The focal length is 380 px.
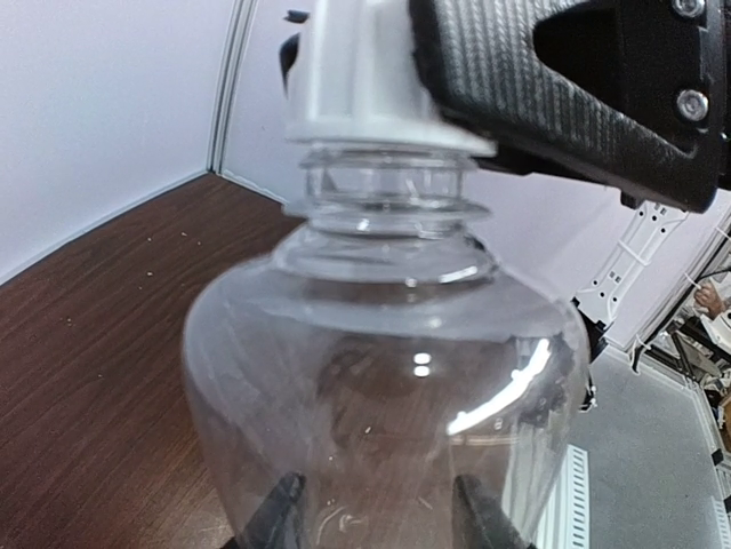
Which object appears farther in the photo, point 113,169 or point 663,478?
point 113,169

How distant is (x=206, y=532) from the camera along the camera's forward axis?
26.4cm

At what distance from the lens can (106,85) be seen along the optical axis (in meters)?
0.430

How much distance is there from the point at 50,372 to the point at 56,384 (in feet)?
0.065

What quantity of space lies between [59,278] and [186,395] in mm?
272

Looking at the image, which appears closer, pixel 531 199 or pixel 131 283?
pixel 131 283

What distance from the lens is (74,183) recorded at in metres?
0.455

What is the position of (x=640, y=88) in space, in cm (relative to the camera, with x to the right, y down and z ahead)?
(5.1, -3.8, 5.5)

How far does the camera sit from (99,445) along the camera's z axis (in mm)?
282

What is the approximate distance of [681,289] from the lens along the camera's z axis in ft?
1.926

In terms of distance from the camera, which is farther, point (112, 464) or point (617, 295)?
point (617, 295)

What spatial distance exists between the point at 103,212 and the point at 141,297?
0.783 ft

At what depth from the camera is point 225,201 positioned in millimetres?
682

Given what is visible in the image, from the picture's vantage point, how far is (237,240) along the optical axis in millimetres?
601

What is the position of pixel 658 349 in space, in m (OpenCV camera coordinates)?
(0.705, 0.157, 0.772)

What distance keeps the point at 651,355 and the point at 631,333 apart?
0.140m

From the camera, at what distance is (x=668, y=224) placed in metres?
0.363

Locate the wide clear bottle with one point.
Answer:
(388, 378)
